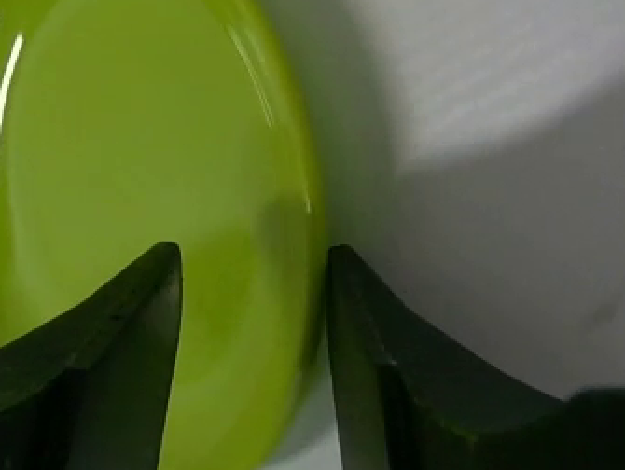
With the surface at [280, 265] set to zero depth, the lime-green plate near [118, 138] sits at 0.03 m.
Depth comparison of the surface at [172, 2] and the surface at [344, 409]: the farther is the surface at [172, 2].
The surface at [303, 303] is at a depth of 0.14 m.
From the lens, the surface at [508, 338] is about 0.13 m away.
